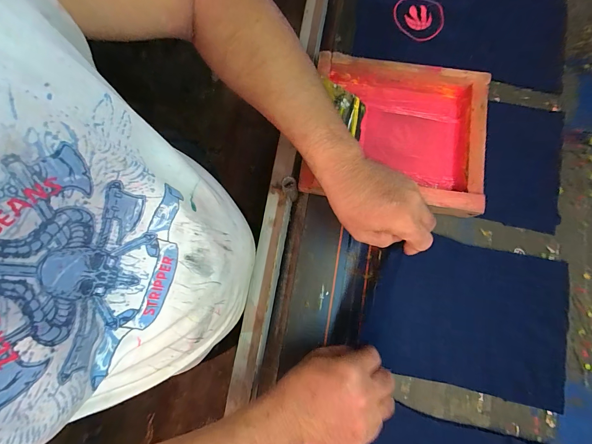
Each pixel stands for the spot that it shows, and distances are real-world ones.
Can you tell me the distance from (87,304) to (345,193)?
0.839 feet

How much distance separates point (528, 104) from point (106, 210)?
61.9 cm

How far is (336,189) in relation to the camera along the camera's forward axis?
33.0cm

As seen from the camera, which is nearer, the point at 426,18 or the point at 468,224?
the point at 468,224

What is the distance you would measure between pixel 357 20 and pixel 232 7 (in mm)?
460

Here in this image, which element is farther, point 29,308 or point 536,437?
point 536,437

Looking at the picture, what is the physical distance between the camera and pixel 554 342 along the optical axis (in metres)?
0.423

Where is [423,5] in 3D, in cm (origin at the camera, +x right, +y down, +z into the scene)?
(21.9, -37.1, 51.3)

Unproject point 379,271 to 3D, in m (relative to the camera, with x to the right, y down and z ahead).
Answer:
(0.125, 0.075, 0.448)

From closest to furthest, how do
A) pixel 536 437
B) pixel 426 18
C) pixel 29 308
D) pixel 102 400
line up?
pixel 29 308 → pixel 102 400 → pixel 536 437 → pixel 426 18

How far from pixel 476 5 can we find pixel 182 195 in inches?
24.61

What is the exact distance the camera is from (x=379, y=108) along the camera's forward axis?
49.7 cm

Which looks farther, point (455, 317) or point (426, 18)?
point (426, 18)

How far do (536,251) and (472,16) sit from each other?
43.6 centimetres

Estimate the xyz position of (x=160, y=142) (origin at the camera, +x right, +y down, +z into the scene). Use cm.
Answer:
(-12.6, -7.4, 27.7)

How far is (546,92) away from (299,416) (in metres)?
0.611

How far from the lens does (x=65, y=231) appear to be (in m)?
0.210

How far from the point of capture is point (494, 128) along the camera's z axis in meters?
0.489

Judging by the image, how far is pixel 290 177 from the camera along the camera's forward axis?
1.397 feet

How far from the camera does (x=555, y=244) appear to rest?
445 millimetres

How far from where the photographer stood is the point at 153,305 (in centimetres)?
28.2

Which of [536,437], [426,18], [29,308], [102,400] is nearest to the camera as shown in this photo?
[29,308]

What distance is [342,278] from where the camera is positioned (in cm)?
44.4
